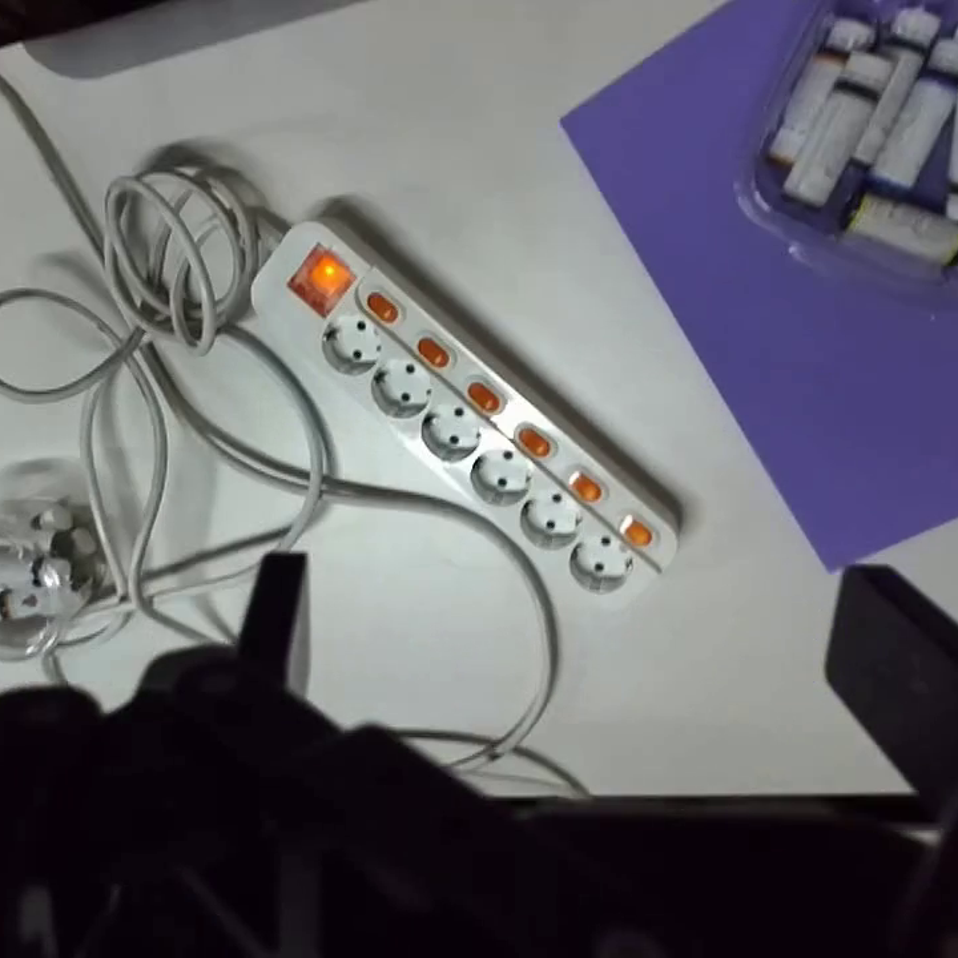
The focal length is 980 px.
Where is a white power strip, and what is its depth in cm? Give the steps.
Position in the image: (349, 323)
Opposite edges: (270, 255), (656, 574)
Span in pixels = √((656 - 270)² + (574 - 255)²) = 501 px
True span ≈ 31.5 cm
Distance = focal length · true span / span in pixels = 980 · 31.5 / 501 = 61.6 cm
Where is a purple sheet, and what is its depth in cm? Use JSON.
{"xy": [910, 414], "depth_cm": 57.7}
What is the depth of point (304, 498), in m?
0.696
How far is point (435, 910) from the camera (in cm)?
7.8
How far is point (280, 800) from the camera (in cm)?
9.4
